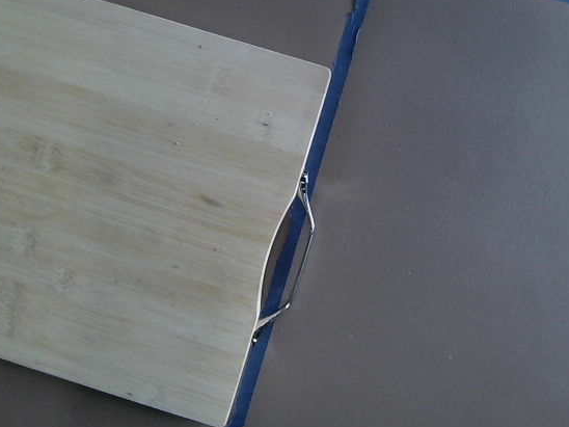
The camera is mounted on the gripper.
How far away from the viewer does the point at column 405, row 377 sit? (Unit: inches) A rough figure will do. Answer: I'd say 13 in.
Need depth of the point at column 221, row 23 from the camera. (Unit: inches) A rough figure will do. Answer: The depth is 12 in.
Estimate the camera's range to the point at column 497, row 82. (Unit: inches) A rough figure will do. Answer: The depth is 12 in.
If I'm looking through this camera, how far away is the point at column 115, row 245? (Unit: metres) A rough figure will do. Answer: Looks like 0.31 m.
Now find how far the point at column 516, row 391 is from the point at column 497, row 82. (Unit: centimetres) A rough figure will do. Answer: About 20 cm.
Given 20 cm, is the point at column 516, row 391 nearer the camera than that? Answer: No
